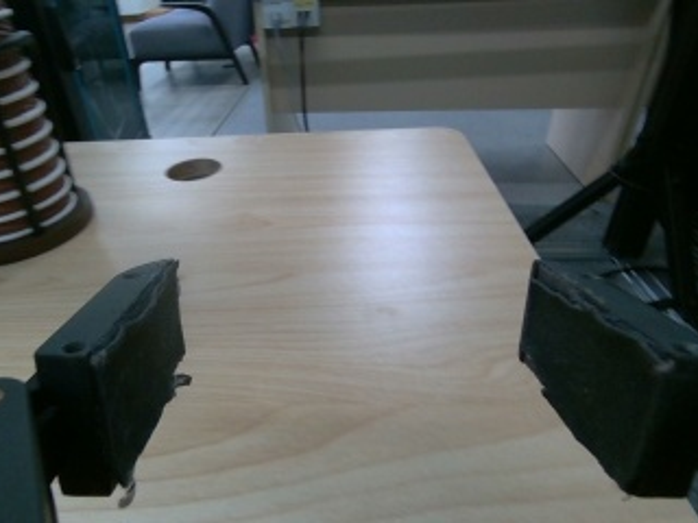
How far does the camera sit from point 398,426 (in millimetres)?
196

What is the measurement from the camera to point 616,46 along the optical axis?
4.896 ft

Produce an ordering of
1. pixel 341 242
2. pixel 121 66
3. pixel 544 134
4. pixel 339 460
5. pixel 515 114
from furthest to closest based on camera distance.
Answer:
pixel 515 114 > pixel 544 134 > pixel 121 66 > pixel 341 242 > pixel 339 460

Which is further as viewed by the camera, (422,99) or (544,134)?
(544,134)

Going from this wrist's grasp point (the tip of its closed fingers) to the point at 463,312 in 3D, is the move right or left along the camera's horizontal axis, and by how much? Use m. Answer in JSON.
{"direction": "right", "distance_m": 0.059}

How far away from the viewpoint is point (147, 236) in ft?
1.054

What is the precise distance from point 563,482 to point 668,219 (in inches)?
50.11

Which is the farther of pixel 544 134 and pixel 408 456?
pixel 544 134

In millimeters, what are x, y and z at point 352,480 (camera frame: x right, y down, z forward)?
(1, 81, 176)

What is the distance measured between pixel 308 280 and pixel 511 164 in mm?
1964

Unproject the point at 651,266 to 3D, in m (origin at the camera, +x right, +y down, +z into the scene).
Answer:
(0.827, 0.015, 1.362)

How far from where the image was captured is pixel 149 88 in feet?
10.944

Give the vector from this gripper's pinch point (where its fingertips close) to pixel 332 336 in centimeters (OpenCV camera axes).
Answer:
(-0.9, 3.1, 12.6)

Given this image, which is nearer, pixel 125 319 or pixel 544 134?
pixel 125 319

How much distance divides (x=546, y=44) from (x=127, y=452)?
1.705m

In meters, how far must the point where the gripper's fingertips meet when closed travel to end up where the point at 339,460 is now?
0.099

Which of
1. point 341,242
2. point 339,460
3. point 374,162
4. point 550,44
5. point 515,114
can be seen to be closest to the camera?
point 339,460

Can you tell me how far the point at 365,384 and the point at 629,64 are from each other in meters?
1.698

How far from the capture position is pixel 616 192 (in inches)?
61.70

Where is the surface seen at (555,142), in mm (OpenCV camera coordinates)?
(905, -525, 2161)

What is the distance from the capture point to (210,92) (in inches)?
124.43

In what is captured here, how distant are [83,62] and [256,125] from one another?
99.2cm

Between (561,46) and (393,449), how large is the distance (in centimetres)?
162.6

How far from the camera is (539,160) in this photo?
2.096 meters

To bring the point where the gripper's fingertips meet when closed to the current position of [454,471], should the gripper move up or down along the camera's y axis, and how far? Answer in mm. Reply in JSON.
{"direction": "down", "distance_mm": 72}

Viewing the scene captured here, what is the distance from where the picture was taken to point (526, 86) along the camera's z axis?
156.2 cm

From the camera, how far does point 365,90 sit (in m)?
1.570
